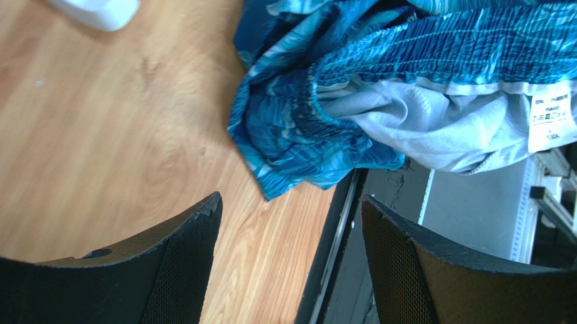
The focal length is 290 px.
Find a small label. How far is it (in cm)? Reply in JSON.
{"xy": [551, 124], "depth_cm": 19.3}
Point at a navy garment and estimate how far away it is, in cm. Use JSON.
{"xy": [311, 42], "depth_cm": 19.1}
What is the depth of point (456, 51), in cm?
18.8
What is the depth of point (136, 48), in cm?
20.1
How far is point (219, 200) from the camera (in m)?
0.14
